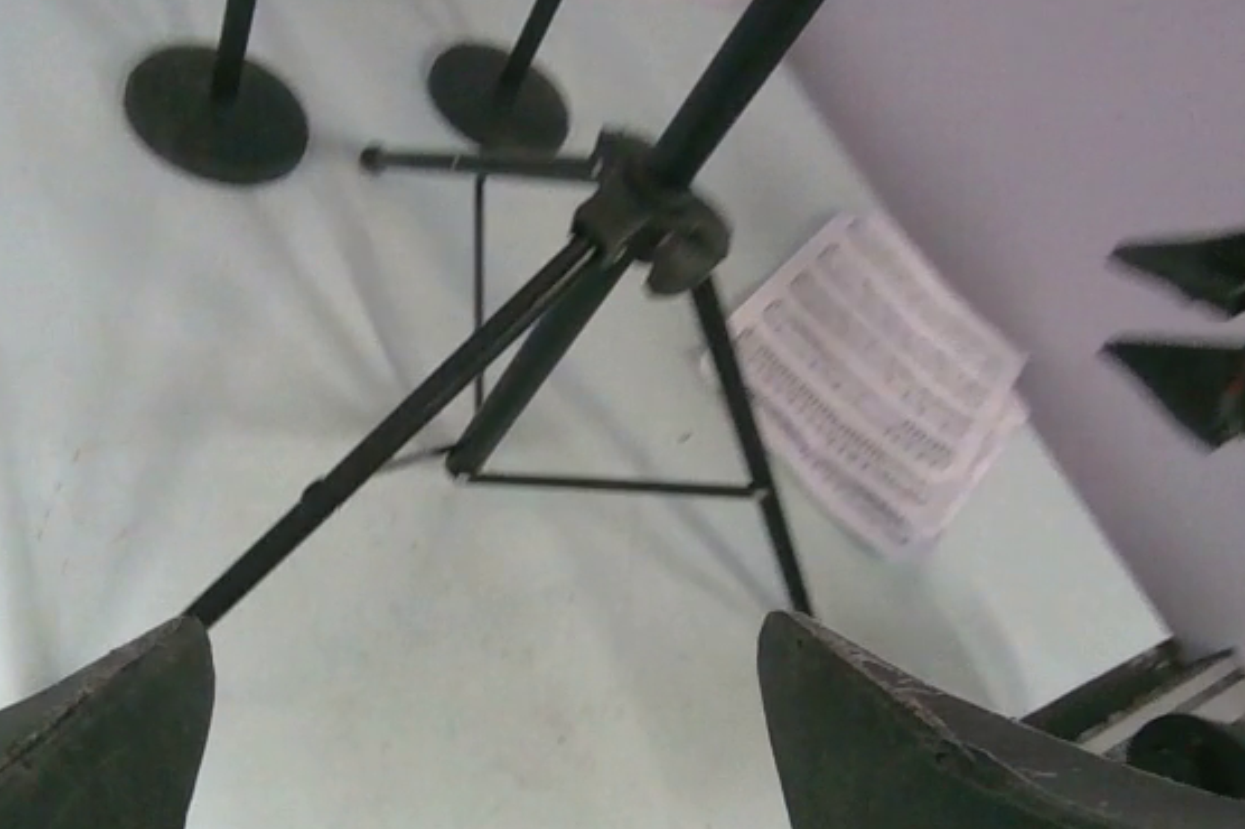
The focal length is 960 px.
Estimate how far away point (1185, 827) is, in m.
0.069
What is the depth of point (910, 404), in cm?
75.3
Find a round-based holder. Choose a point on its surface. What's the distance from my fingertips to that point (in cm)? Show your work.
Where the fingertips would meet: at (481, 638), depth ≈ 14.9 cm
Round-based holder: at (225, 133), depth ≈ 59.3 cm
Ahead = object depth − fingertip depth = 59.3 − 14.9 = 44.4 cm
Right of the fingertips ≈ -16.3 cm
Down from the fingertips ≈ -25.9 cm
Total distance = √(ahead² + right² + down²) = √(44.4² + (-16.3)² + (-25.9)²) = 53.9 cm
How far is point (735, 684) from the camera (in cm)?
56.5
